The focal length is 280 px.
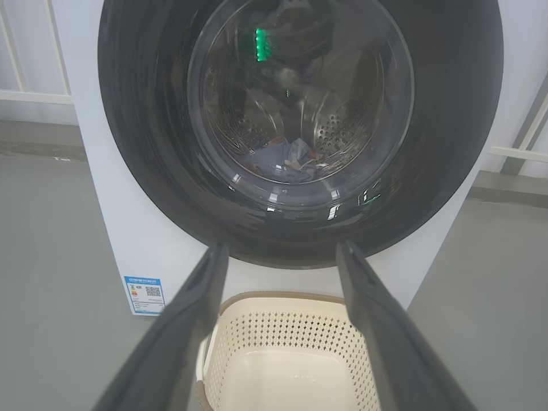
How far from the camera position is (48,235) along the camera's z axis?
0.84 meters

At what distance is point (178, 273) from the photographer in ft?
1.77

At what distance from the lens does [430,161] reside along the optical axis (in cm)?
38.3

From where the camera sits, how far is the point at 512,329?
0.66 metres

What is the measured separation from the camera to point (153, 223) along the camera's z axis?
48.1 cm

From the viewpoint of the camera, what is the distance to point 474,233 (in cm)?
106.7

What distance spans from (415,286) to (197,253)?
0.45 metres

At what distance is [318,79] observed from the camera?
376mm

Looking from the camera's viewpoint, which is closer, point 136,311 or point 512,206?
point 136,311

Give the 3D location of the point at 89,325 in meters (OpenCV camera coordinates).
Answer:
(-0.399, 0.260, 0.603)

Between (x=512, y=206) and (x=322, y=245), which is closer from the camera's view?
(x=322, y=245)

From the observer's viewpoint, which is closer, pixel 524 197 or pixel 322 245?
pixel 322 245

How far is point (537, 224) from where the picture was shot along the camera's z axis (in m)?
1.18

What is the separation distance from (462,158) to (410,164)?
6.8cm

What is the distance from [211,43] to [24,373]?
0.66m

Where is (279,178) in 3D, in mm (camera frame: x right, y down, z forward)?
(11, -43, 453)

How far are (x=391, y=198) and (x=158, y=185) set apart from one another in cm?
34.7

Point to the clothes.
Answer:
(282,165)
